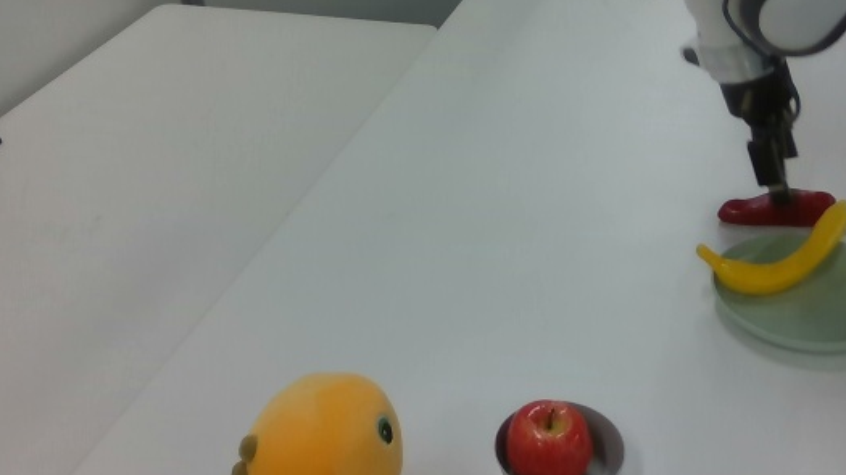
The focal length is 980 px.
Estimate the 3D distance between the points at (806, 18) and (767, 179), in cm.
24.8
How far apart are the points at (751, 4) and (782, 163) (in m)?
0.248
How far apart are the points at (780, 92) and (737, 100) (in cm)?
4.7
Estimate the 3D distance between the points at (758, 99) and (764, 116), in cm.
2.4
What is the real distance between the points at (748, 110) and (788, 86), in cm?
5.0
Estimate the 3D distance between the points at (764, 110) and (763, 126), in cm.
2.1
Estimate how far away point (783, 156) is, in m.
1.126
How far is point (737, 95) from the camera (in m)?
1.104
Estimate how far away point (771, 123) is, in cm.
111.3
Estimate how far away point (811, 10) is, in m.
0.911
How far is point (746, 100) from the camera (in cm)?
110.1
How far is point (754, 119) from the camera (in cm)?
111.2
